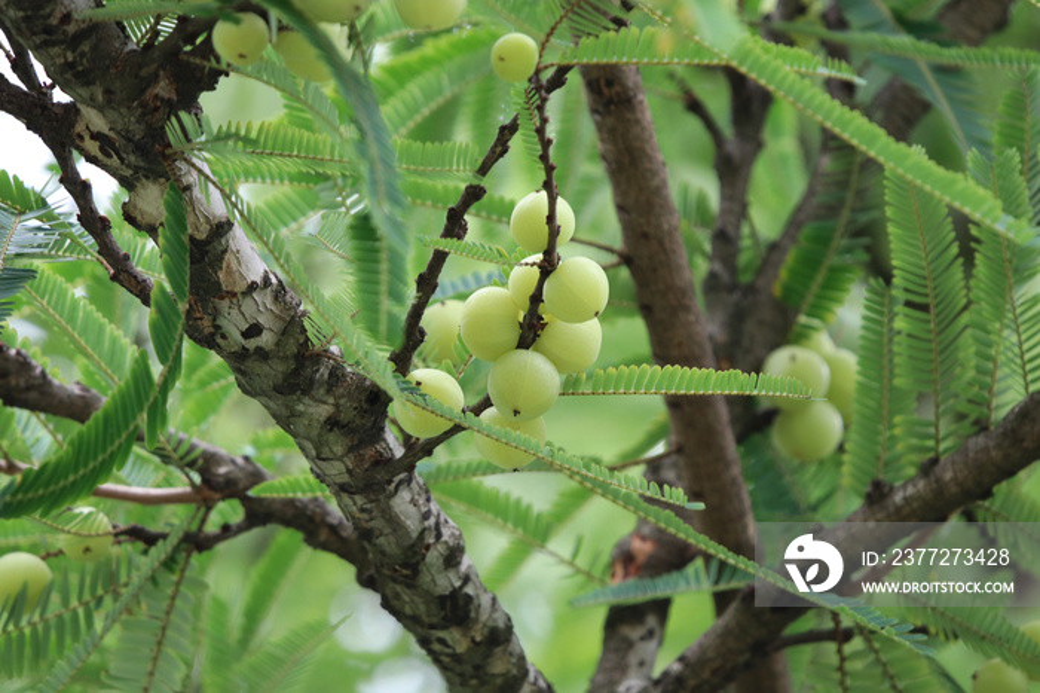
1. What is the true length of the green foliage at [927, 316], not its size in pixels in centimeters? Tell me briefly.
The longest visible dimension of the green foliage at [927, 316] is 11.5 cm.
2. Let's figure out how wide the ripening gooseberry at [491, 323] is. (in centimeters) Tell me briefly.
Measured across, the ripening gooseberry at [491, 323] comes to 2.2 cm.
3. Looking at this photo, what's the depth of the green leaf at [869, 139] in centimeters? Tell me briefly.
The estimated depth of the green leaf at [869, 139] from the camera is 40.2 cm.
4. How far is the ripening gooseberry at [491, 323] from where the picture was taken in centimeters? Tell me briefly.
Relative to the camera, the ripening gooseberry at [491, 323] sits at a depth of 42.4 cm.
